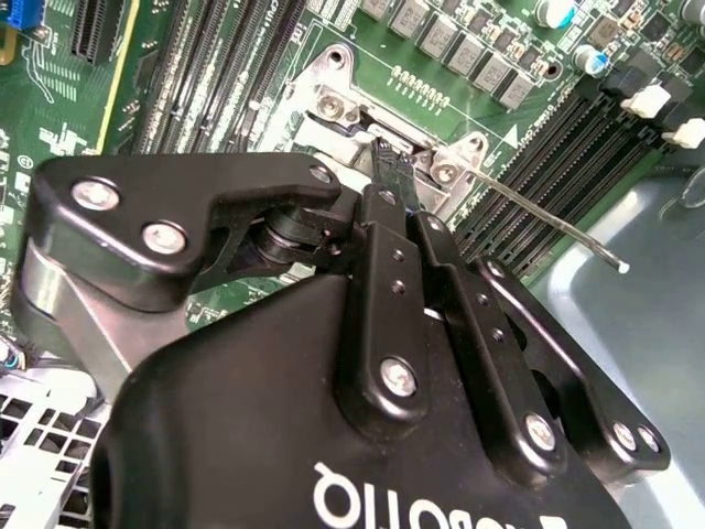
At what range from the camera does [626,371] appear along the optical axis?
5.61 inches

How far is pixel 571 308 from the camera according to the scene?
0.172 m

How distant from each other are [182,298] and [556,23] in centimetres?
12.6

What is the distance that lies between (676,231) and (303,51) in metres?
0.138

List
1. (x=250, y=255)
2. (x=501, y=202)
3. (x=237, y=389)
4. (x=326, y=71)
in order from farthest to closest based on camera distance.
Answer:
(x=501, y=202) → (x=326, y=71) → (x=250, y=255) → (x=237, y=389)

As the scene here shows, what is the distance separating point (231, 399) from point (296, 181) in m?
0.063

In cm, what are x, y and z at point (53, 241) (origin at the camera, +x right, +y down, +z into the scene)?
(-4.6, -0.3, 6.8)

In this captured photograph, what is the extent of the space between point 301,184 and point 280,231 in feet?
0.046

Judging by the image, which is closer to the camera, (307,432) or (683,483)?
(307,432)

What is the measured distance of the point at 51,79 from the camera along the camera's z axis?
5.57 inches

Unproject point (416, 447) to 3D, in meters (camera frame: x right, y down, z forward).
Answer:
(0.011, 0.029, 0.069)

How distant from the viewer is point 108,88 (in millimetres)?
143

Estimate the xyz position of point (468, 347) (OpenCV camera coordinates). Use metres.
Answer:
(0.024, 0.017, 0.089)

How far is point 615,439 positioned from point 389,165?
3.87 inches

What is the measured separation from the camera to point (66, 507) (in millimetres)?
224

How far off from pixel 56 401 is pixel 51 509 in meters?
0.061

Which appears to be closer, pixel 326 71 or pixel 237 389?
pixel 237 389

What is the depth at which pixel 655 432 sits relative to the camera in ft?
0.323

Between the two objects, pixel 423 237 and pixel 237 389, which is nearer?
pixel 237 389

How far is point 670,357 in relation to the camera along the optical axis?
13.3 centimetres

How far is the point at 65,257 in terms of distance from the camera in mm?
69

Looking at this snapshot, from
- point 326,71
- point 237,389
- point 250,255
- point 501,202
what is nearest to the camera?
point 237,389

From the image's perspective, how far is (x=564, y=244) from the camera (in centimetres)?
17.9
